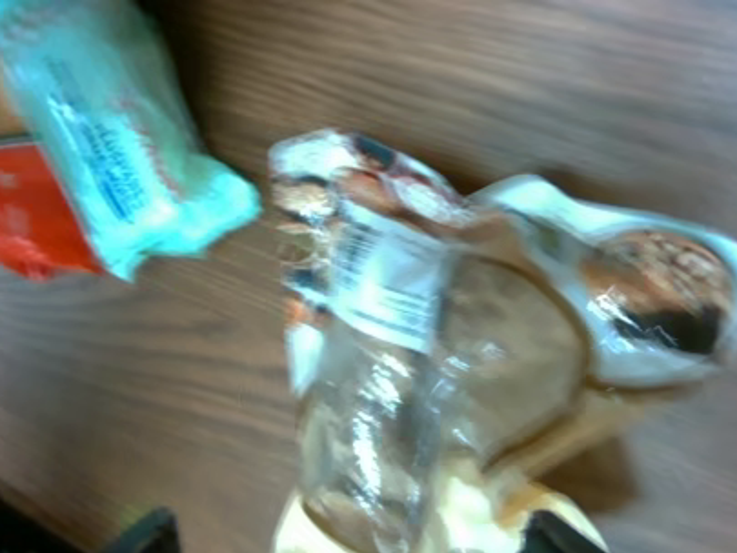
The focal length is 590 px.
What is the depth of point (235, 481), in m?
0.31
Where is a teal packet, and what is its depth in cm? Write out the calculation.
Location: (161, 199)
Opposite edges: (43, 148), (174, 73)
Size in the image = sqrt((174 - 43)^2 + (148 - 73)^2) = 151 px
Actual size ≈ 5.8 cm
Distance from the camera = focal length * actual size / size in the image = 590 * 5.8 / 151 = 22.7 cm
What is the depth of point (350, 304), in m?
0.20
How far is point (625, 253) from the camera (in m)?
0.16
